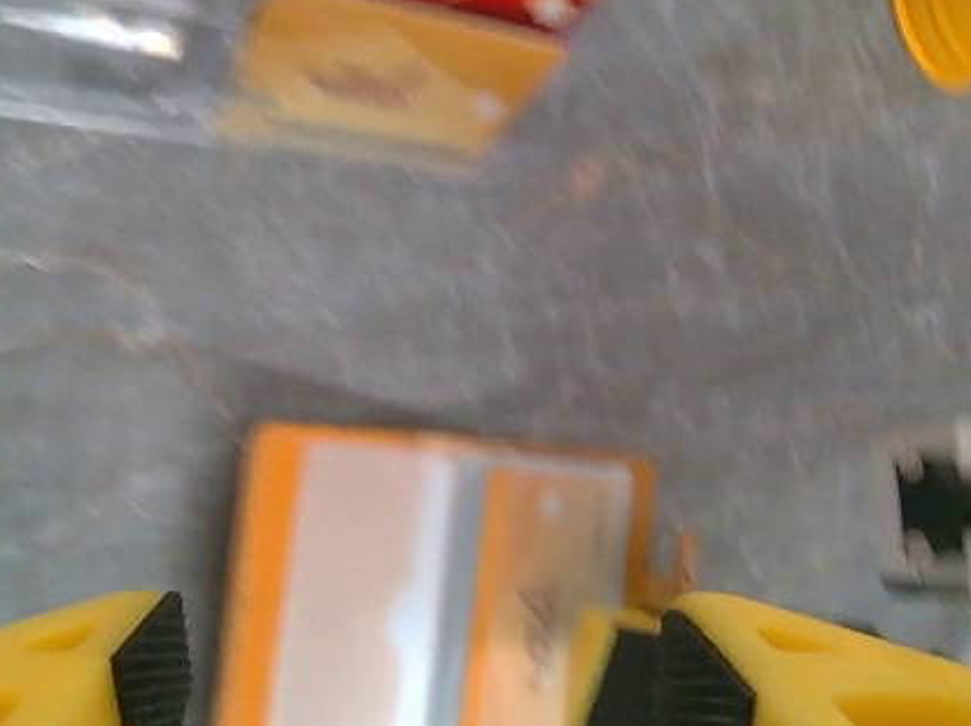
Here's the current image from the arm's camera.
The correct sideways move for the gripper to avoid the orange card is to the right.
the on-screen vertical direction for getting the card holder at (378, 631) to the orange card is up
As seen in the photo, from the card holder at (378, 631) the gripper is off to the right.
